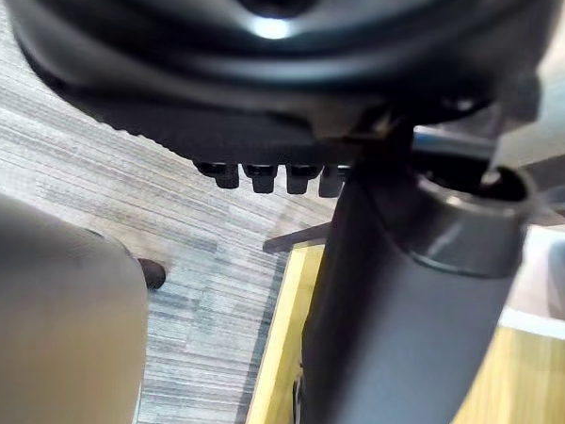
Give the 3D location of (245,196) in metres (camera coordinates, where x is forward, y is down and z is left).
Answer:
(0.593, -0.032, 0.078)

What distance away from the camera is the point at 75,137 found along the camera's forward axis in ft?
1.625

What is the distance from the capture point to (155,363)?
48.7cm

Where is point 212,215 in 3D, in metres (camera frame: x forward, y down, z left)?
(0.562, 0.007, 0.140)

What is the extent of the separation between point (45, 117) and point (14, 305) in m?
0.546

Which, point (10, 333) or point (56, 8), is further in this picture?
point (10, 333)

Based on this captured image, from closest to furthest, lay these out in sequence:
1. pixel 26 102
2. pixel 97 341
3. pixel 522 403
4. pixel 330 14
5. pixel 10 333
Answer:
1. pixel 330 14
2. pixel 10 333
3. pixel 97 341
4. pixel 522 403
5. pixel 26 102

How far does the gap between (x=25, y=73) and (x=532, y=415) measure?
773 millimetres

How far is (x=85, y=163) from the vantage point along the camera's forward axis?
0.494 m

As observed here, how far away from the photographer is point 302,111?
46 millimetres

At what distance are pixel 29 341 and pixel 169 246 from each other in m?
0.464

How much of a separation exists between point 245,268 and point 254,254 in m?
0.033

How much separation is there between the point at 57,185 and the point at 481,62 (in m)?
0.594

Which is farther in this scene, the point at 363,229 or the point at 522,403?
the point at 522,403

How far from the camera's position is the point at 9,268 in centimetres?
8.3

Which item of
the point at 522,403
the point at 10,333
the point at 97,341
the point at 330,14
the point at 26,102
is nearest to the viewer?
the point at 330,14

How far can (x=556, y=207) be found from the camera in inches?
6.97

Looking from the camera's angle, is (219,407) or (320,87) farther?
(219,407)

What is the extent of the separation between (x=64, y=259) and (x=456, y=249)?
0.142 meters

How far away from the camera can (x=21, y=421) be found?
71 millimetres

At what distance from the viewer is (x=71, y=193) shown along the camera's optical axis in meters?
0.481

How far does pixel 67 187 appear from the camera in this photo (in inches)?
18.91

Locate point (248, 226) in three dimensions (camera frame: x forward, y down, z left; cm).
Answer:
(58.6, 3.1, 7.2)
